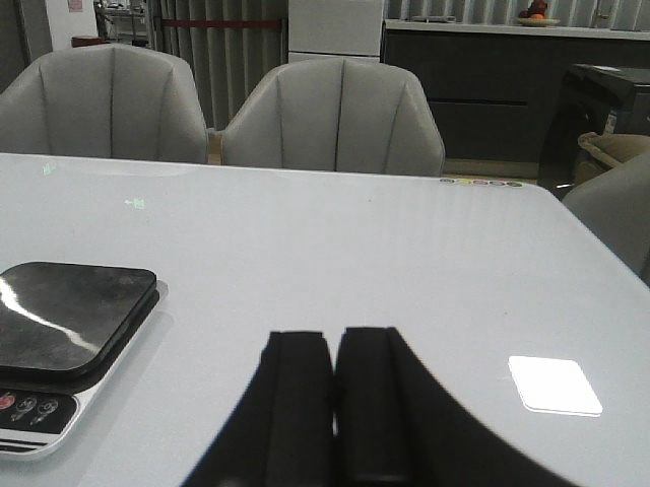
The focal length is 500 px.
In this image, the depth of the surface at (638, 308) is roughly 0.498 metres.
The range from the camera to the surface at (403, 387) is 0.092 metres.
From where the picture was taken, the surface at (413, 91) is about 1.075 metres away.
A string stretched from the surface at (645, 126) to the surface at (638, 308) would measure 1.339 metres.
The depth gap between the surface at (78, 291) and the farther surface at (622, 103) is 1.166 metres.
The surface at (114, 49) is at a depth of 1.161 metres.
